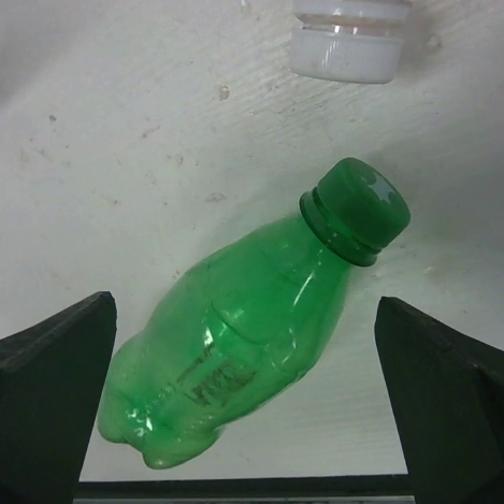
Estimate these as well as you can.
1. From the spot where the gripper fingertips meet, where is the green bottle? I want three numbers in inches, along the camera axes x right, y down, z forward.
[-0.2, 0.6, 0.3]
